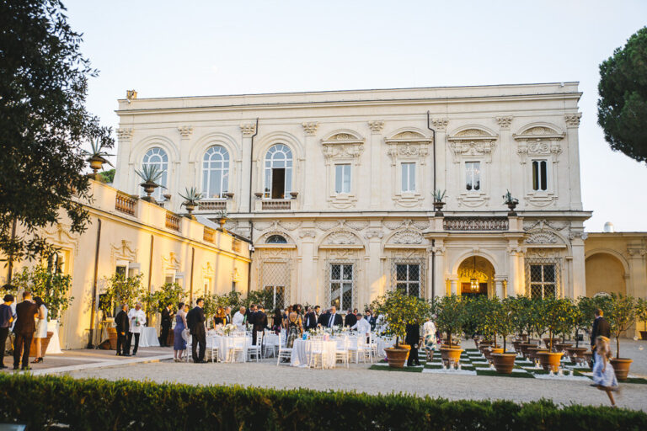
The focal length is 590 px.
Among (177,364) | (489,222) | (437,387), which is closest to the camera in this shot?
(437,387)

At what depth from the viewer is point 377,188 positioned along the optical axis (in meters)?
28.9

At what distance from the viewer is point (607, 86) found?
2508 cm

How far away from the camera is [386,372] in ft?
46.3

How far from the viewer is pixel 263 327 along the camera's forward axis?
17.8m

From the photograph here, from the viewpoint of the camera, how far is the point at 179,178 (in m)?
30.5

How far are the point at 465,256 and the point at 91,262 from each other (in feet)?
54.4

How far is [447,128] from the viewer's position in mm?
28984

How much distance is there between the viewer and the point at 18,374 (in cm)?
743

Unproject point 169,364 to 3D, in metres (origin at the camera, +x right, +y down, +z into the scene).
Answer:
(-3.77, 3.65, 14.36)

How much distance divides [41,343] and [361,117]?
2033 cm

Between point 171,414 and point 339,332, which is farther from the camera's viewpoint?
point 339,332

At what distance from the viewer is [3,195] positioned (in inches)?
314

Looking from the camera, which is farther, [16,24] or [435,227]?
[435,227]

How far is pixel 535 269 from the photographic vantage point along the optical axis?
27.5 meters

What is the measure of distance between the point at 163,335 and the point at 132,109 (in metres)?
16.4

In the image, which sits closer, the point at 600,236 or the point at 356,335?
the point at 356,335

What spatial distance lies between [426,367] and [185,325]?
21.2 ft

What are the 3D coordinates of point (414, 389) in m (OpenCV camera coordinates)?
(1.70, 3.24, 10.89)

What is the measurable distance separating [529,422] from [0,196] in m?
7.23

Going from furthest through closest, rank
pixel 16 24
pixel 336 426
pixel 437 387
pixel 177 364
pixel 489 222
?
1. pixel 489 222
2. pixel 177 364
3. pixel 437 387
4. pixel 16 24
5. pixel 336 426

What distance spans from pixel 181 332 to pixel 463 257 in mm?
15663

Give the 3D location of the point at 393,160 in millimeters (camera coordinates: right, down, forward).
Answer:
(3496, -2742, 29094)
